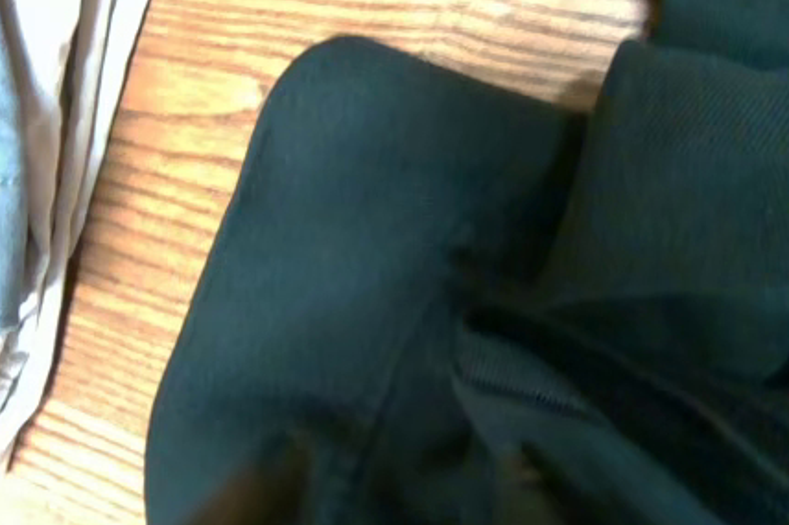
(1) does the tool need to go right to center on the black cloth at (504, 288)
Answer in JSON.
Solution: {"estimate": true}
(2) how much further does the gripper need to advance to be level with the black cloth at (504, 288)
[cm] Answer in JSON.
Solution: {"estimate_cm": 6.1}
